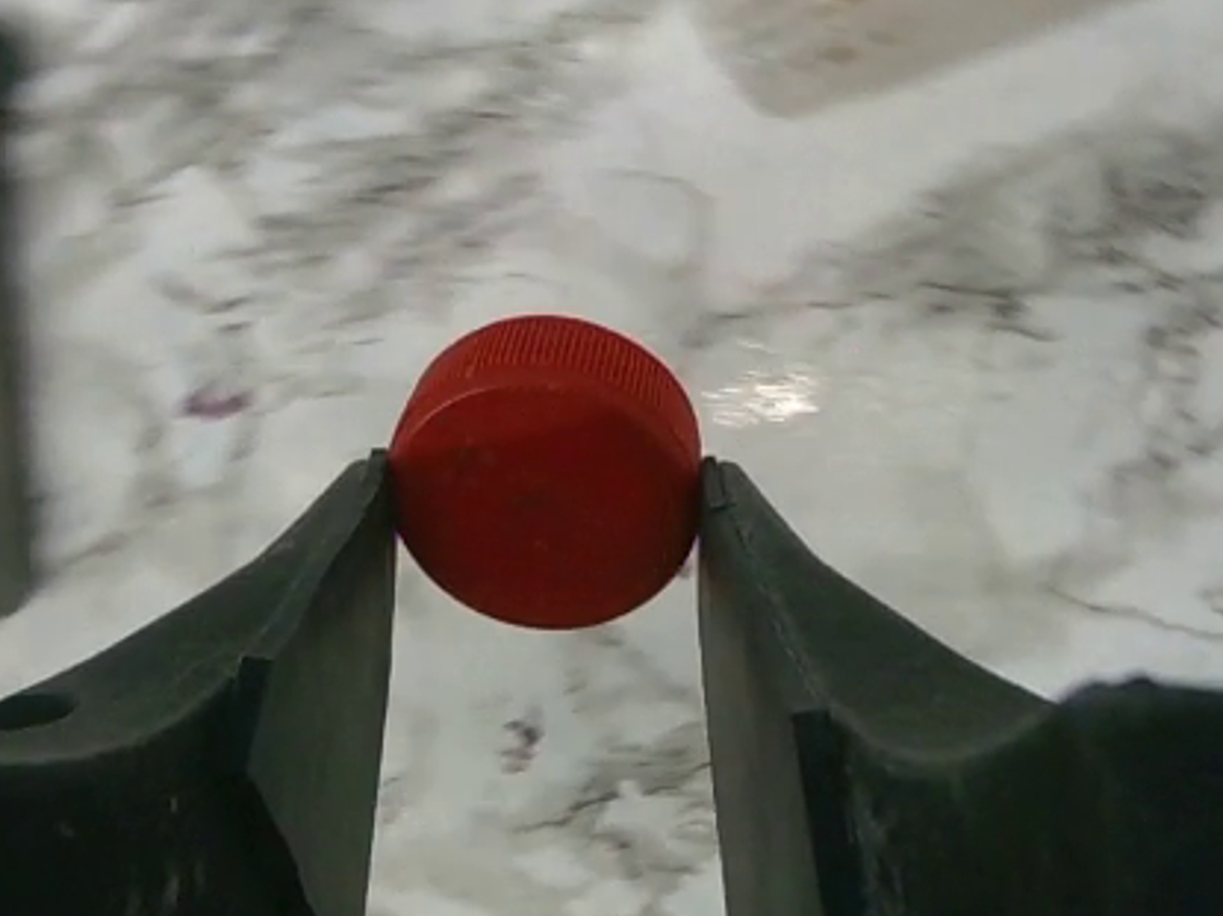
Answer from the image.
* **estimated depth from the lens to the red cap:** 135 mm
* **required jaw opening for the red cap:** 36 mm
